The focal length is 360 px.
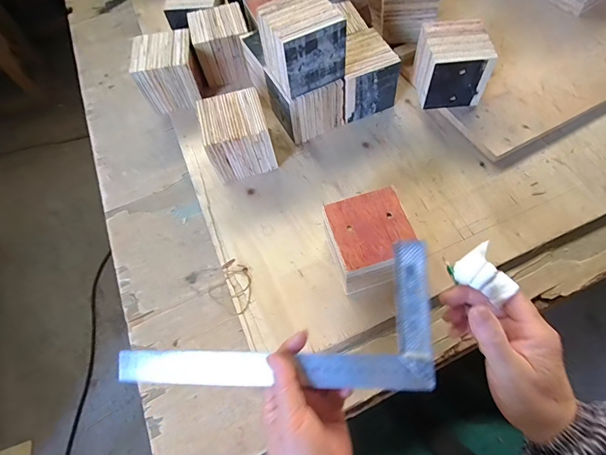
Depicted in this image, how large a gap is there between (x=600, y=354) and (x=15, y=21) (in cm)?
271.9

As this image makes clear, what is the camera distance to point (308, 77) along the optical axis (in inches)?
19.87

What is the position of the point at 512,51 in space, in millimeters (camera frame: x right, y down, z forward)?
(389, -327, 658)

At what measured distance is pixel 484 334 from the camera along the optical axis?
11.07 inches

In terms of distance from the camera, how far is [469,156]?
55.7 cm

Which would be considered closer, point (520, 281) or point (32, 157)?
point (520, 281)

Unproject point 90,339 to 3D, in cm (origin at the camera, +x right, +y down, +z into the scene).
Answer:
(-63.2, 33.2, 111.5)

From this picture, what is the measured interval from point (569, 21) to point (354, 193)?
588 millimetres

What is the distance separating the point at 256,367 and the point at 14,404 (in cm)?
103.1

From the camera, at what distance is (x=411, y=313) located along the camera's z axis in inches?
12.18

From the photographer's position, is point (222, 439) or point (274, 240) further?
point (274, 240)

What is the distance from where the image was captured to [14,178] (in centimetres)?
149.3

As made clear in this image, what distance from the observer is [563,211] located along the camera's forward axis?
0.503 m

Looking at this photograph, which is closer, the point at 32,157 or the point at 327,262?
the point at 327,262

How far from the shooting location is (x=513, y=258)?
1.551 feet

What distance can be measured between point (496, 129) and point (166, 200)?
534 mm

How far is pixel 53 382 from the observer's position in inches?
41.04

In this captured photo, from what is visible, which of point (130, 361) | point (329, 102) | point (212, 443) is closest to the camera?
point (130, 361)

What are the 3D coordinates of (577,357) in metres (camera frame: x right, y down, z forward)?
(0.806, 0.381, 1.037)

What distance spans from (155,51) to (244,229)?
334mm

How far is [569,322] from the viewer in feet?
3.516

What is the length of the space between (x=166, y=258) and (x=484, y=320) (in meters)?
0.433

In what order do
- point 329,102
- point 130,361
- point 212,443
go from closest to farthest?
point 130,361, point 212,443, point 329,102
